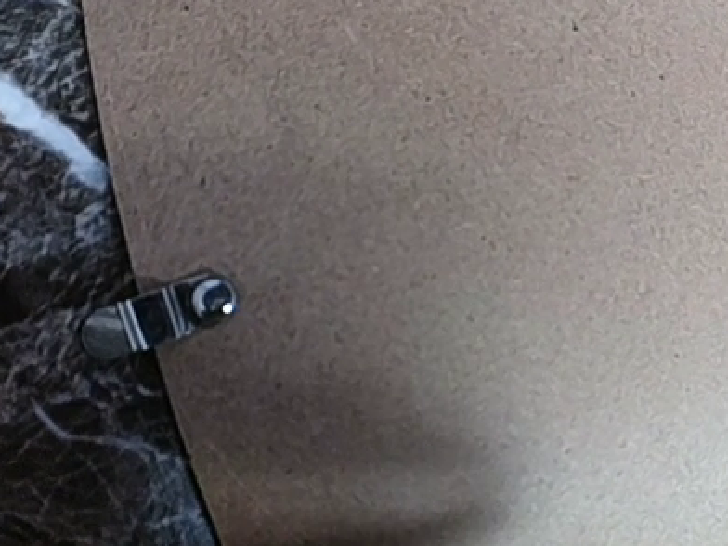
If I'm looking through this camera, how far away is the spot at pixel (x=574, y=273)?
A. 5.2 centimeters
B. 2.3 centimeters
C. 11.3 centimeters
C
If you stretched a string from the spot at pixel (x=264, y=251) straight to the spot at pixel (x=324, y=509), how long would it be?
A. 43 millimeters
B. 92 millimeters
A
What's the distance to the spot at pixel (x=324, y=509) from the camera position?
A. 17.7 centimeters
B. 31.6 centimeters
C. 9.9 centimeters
C
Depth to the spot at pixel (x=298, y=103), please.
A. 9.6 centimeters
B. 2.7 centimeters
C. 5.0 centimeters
A
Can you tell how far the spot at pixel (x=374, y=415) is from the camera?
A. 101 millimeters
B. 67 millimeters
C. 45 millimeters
A
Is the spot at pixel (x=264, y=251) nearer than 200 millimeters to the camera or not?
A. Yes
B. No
A
